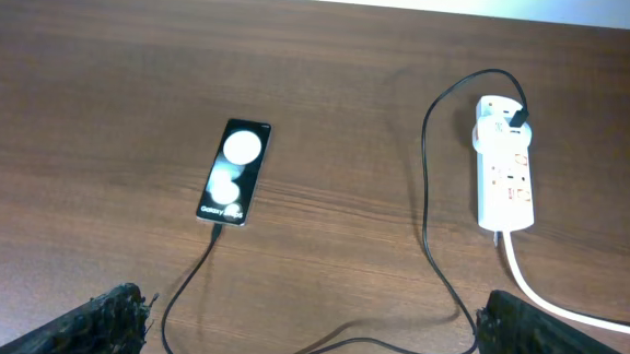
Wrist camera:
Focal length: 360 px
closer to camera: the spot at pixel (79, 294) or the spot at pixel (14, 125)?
The spot at pixel (79, 294)
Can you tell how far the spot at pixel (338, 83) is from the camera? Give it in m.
0.589 m
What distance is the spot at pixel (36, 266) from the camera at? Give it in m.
0.472 m
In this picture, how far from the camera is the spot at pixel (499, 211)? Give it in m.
0.462 m
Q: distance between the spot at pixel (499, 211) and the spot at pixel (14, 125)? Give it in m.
0.745 m
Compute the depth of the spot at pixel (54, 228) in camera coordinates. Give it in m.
0.493 m
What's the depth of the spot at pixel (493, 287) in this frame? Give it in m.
0.446 m
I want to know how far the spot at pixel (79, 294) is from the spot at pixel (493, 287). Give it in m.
0.530 m
